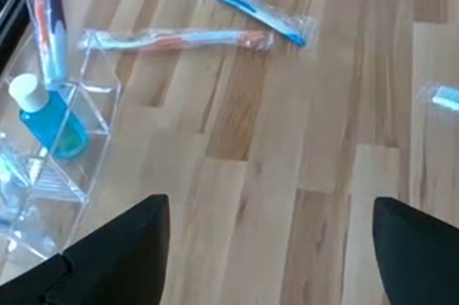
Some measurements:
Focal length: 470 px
[request] Is the blue-capped bottle located at (45,119) still farther away than 200 millimetres along the line the tool tip is pointing?
[reply] yes
